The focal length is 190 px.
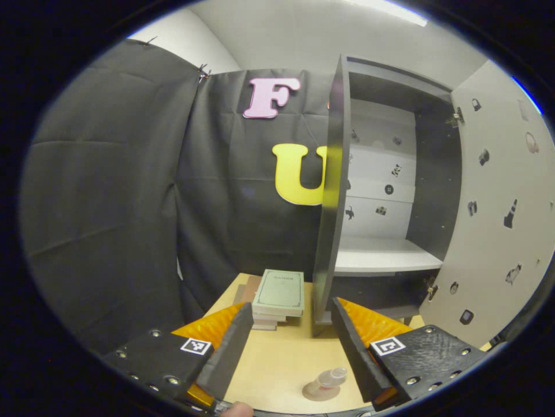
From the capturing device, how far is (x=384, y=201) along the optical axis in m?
0.681

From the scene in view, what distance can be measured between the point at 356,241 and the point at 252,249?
1.911ft

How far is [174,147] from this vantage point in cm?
94.1

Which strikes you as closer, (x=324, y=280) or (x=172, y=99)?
(x=324, y=280)

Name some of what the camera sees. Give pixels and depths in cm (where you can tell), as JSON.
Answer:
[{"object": "worktop", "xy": [281, 359]}, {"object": "cabinet", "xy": [385, 174], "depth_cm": 66.5}, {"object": "coaster", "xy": [321, 391]}]

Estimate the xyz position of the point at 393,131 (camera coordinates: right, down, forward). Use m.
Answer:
(0.500, -0.391, 0.628)

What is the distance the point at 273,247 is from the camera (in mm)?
985

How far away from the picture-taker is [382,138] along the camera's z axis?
25.33 inches

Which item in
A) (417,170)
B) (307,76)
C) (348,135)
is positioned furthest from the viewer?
(307,76)

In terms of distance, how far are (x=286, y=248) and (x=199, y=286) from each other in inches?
27.60

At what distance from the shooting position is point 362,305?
1.636 ft

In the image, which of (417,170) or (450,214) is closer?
(450,214)

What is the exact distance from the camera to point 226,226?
40.15 inches

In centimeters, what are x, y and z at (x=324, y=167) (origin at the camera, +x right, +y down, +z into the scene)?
(24.1, -24.1, 91.2)

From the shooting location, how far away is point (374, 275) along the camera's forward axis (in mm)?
693

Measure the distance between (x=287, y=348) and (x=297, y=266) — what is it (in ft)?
1.847

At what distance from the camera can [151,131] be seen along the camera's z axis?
2.507 ft

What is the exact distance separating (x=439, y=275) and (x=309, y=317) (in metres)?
0.531
